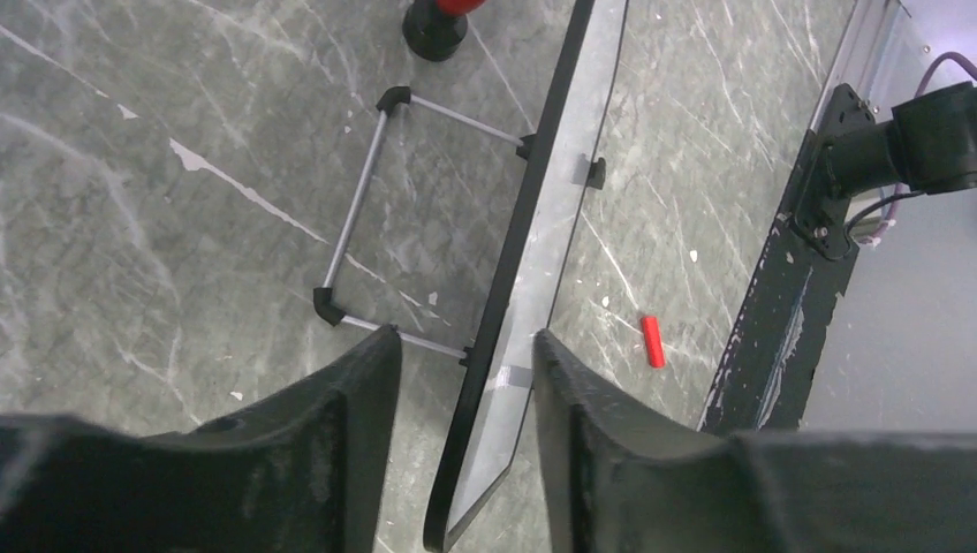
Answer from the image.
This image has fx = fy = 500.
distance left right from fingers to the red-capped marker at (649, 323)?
Measured sideways from the fingers, the position of the red-capped marker at (649, 323) is 0.135 m to the right.

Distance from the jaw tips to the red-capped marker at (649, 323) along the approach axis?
The gripper's remaining advance to be level with the red-capped marker at (649, 323) is 0.145 m.

